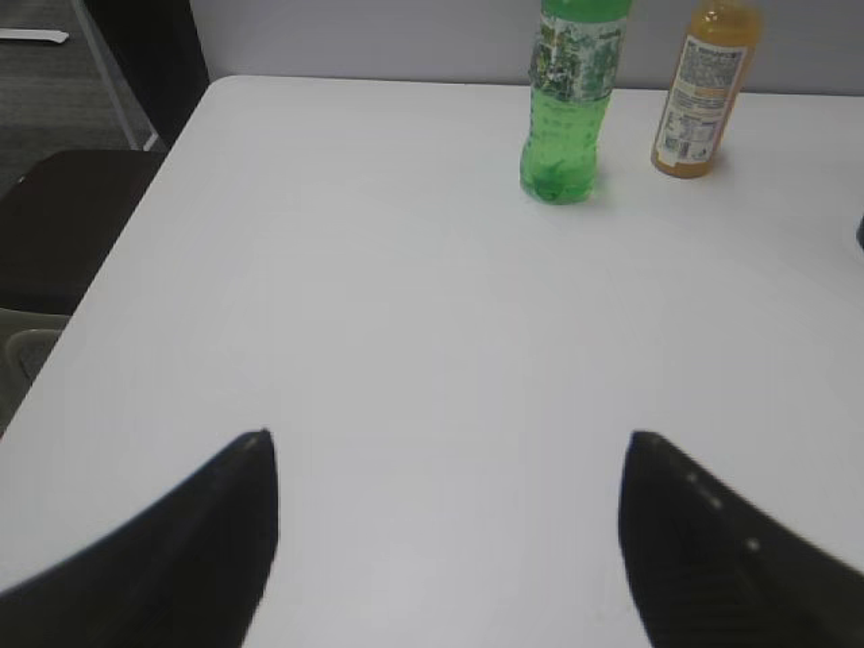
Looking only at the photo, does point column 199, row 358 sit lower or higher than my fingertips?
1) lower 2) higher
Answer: 2
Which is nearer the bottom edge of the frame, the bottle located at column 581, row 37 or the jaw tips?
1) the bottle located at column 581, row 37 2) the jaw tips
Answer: 2
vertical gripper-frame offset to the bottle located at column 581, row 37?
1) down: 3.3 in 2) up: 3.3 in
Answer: 2
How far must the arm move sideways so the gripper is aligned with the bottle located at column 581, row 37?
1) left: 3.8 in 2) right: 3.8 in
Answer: 2
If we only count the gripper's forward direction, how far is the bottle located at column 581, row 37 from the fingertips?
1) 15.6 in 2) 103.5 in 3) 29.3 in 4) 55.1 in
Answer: 1
